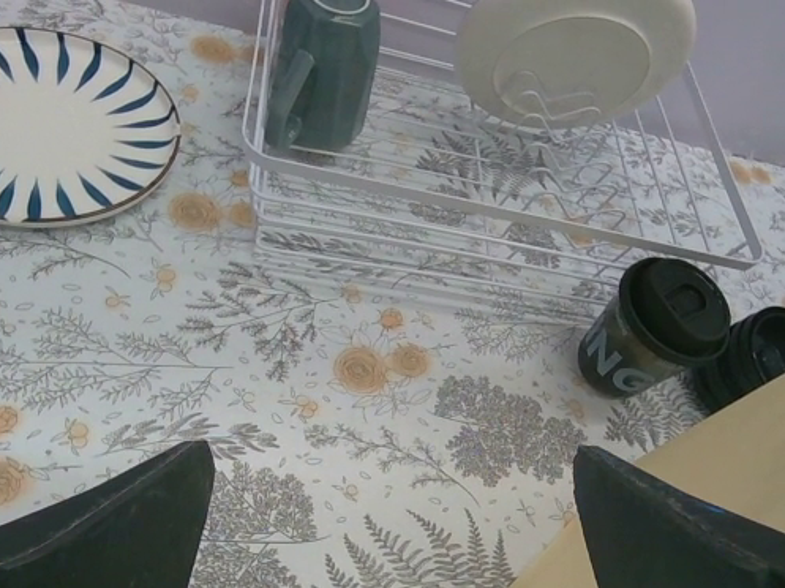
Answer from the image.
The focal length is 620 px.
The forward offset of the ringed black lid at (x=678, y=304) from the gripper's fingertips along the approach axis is 10 inches.
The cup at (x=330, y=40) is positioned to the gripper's left.
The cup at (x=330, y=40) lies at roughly 18 inches from the camera.
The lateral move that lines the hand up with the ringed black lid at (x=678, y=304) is 8 inches right.
